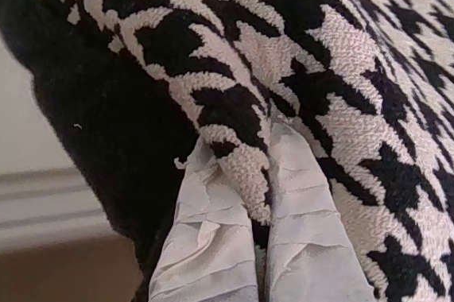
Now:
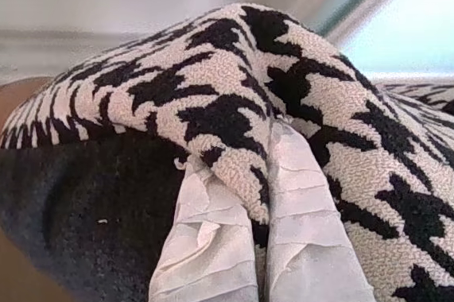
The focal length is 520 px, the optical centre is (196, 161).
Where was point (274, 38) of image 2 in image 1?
moved
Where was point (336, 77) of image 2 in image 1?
moved
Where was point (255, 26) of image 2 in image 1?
moved
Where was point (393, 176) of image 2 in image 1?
moved
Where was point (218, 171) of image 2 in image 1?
moved
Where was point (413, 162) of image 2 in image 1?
moved
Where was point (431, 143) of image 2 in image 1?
moved
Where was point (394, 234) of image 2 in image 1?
moved
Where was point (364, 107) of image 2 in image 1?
moved
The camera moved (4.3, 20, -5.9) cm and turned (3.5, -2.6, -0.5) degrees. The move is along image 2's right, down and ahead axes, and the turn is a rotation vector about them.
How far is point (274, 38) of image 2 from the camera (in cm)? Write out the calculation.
Same point in image 1: it moved, so can't triangulate
Estimated depth ~ 14.3 cm
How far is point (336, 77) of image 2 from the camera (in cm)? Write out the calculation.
Same point in image 1: it moved, so can't triangulate
Estimated depth ~ 13.2 cm
